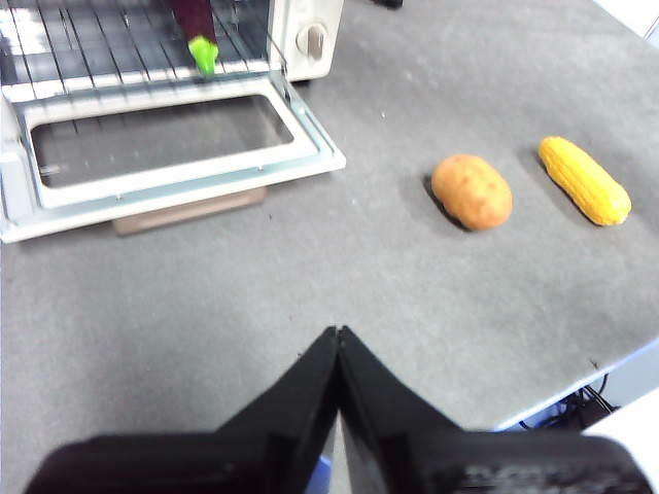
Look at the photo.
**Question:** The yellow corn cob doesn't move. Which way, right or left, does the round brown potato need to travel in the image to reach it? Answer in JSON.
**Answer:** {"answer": "right"}

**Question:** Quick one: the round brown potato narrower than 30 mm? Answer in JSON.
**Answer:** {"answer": false}

